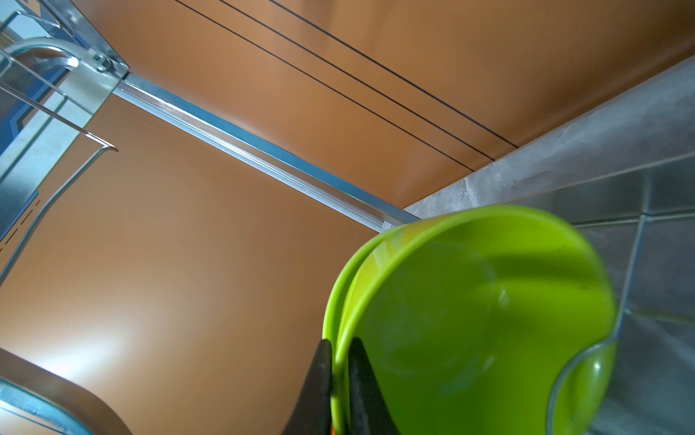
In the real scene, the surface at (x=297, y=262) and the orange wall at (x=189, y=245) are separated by 10.6 in, point to point.
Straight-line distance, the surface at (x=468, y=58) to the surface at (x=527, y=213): 8.1 in.
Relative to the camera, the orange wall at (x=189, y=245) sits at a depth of 23.7 in.
